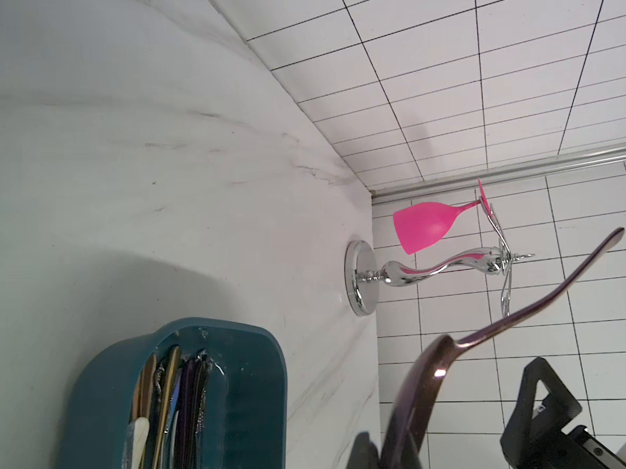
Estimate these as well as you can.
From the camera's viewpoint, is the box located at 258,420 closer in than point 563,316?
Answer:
Yes
